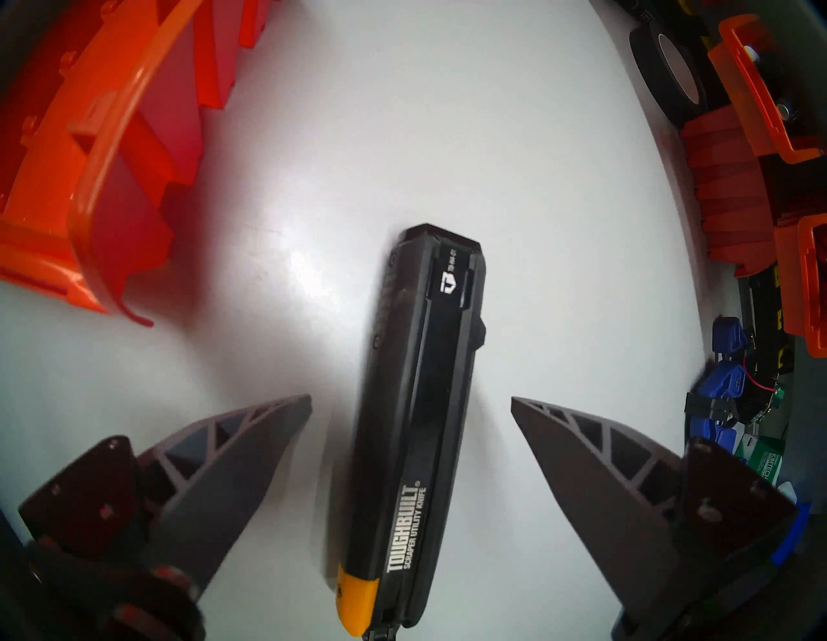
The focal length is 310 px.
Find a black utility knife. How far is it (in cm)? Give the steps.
Pixel: (420, 403)
Opposite edges: (356, 424), (460, 445)
Size in pixels = √((460 - 356)² + (445 - 424)²) = 106 px
Actual size ≈ 3.9 cm
Depth = focal length × actual size / size in pixels = 310 × 3.9 / 106 = 11.4 cm
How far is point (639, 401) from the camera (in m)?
0.21
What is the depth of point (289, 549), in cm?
11.3
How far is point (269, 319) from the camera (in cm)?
11.2
